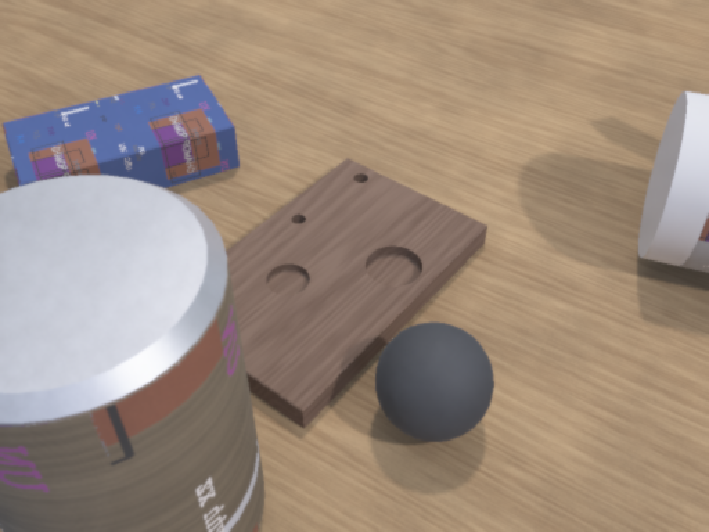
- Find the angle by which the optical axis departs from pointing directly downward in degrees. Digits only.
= 45
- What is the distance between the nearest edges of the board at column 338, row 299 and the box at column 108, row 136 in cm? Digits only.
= 4.5
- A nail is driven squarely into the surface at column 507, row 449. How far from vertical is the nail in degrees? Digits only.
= 0
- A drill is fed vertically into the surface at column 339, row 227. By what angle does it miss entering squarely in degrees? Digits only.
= 0
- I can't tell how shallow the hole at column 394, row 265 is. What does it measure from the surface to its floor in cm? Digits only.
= 0.5
